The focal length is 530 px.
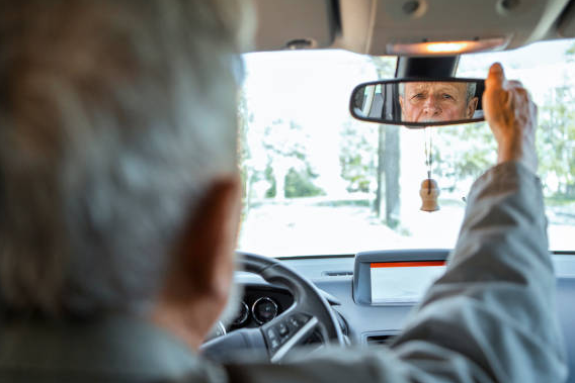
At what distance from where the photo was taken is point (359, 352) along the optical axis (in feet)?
2.48

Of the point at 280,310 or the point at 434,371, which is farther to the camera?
the point at 280,310

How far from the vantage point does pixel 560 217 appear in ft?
10.1

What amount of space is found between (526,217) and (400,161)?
252 centimetres

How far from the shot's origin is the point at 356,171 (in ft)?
12.0

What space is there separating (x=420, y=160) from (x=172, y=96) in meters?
2.99

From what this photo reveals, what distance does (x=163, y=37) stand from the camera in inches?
22.2

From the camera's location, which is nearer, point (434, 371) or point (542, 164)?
point (434, 371)

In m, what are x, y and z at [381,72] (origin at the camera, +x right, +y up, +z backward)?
(0.50, 0.64, -2.83)

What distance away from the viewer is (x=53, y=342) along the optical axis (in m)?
0.57

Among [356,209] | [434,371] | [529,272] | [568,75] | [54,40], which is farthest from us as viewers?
[356,209]

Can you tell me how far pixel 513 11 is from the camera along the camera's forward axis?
1307 millimetres

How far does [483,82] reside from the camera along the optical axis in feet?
6.16

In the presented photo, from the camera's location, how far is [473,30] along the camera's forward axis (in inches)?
54.5

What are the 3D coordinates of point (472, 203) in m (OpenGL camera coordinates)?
(0.38, -0.03, -1.10)

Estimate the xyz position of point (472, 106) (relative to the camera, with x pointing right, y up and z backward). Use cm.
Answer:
(67, 31, -194)

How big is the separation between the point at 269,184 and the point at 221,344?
1758 millimetres

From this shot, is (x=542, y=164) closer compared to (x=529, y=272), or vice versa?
(x=529, y=272)

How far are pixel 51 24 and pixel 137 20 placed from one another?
0.08m

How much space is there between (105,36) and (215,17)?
14 centimetres

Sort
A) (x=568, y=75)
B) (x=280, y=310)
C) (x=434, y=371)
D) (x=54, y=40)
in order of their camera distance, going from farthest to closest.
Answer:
(x=568, y=75)
(x=280, y=310)
(x=434, y=371)
(x=54, y=40)

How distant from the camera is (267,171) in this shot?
347cm

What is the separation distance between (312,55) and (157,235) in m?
2.58
